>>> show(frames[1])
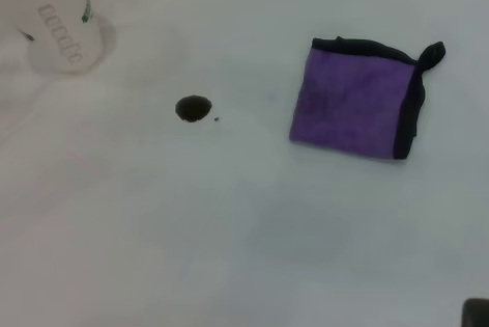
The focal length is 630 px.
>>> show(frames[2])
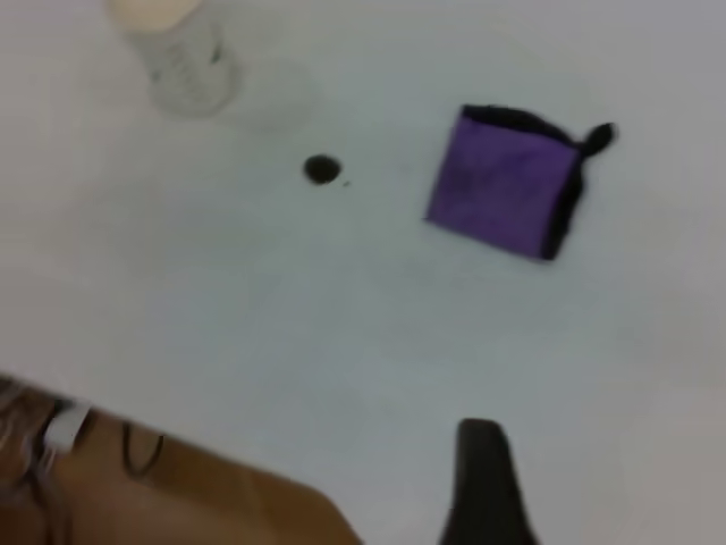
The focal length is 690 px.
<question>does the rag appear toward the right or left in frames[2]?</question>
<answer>right</answer>
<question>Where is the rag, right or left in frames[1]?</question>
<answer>right</answer>
